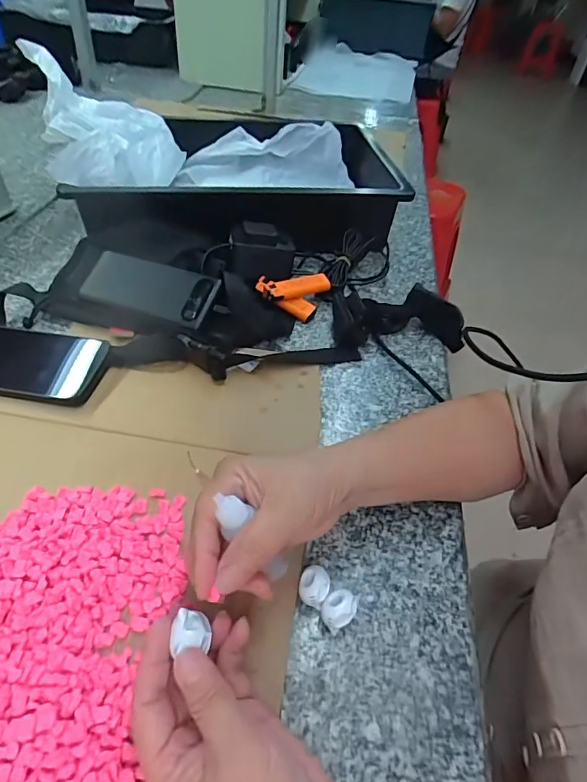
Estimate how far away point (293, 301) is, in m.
0.539
